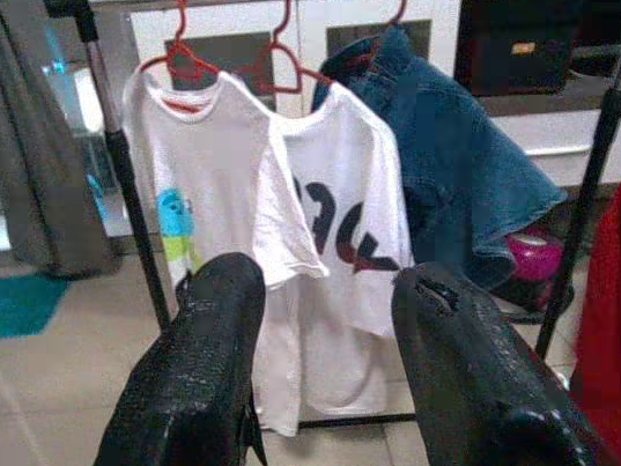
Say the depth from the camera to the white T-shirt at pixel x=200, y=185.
643 mm.

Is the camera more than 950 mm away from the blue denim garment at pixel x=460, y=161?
no

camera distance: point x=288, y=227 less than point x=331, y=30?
yes

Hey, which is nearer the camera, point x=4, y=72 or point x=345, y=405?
Pretty sure it's point x=345, y=405.

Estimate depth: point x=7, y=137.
About 1228 mm from the camera.

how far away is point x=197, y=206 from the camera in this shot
Close to 662 mm.

